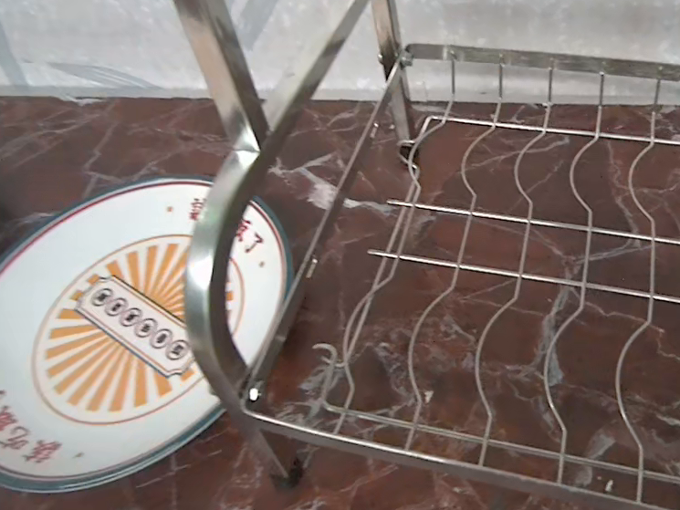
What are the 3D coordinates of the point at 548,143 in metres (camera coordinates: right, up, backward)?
(0.159, 0.078, -0.440)

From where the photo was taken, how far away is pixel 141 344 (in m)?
0.40

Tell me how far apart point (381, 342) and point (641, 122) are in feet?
0.83

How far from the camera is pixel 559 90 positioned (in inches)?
18.56

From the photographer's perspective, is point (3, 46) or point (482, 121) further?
point (3, 46)

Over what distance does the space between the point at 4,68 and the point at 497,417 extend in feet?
1.83

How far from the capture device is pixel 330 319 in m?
0.39

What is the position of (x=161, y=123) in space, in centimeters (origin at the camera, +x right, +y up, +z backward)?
(-14.2, 10.5, -54.1)

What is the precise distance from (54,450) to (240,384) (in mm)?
149

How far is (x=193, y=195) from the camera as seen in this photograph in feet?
1.49

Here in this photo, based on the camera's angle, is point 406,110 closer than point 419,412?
No

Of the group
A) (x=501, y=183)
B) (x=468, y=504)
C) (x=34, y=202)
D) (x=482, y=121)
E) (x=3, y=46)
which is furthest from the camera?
(x=3, y=46)

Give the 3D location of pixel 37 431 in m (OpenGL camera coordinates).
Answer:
(-0.157, -0.087, -0.379)

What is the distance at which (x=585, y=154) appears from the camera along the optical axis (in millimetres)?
425

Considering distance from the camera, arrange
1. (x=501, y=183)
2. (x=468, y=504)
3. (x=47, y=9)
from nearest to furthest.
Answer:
(x=468, y=504) → (x=501, y=183) → (x=47, y=9)

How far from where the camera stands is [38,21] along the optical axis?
0.58 metres

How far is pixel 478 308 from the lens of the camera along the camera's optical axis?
0.37m

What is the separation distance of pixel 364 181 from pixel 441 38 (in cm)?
14.0

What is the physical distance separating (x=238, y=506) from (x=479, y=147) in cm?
27.1

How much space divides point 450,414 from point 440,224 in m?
0.13

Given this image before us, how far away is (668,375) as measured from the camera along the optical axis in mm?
320

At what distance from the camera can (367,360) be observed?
36.9cm

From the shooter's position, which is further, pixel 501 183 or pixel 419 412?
pixel 501 183
